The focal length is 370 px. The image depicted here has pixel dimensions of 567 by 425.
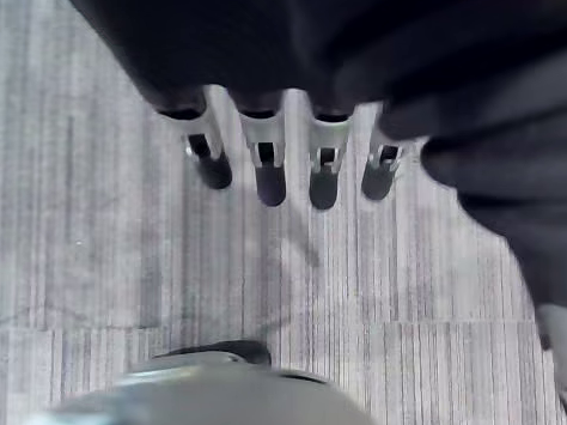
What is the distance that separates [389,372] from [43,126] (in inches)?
24.66

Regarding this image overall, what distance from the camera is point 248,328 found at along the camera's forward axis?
0.534 metres

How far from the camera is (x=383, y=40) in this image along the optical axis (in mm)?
63

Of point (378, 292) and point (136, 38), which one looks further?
point (378, 292)

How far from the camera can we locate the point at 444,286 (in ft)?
1.779

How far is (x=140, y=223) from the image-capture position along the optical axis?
22.83 inches

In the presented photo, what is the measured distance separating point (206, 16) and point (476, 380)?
1.988 ft

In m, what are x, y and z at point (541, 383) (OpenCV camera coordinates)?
(0.384, 0.254, 0.507)

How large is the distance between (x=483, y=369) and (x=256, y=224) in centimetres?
40.5

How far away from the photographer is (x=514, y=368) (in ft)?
1.695

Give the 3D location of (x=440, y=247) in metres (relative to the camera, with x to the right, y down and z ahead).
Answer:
(0.238, 0.053, 0.550)

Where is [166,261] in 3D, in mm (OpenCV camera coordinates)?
(-171, 75, 568)

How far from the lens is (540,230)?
0.220 ft

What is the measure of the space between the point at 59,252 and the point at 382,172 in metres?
0.557

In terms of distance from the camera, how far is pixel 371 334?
0.533m

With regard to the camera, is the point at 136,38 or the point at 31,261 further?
the point at 31,261

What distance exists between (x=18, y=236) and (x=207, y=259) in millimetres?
284

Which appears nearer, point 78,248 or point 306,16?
point 306,16

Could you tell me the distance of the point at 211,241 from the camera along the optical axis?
570 mm

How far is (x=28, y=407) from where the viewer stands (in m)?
0.539

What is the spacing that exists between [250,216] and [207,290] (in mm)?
127
